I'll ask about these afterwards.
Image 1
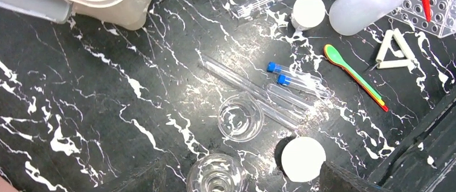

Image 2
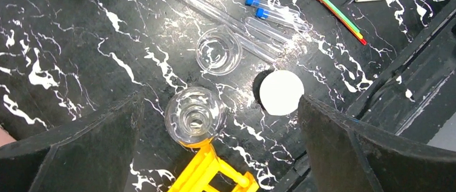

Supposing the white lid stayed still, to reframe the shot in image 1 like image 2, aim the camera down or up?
down
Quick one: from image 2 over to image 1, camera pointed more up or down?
up
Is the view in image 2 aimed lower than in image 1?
yes
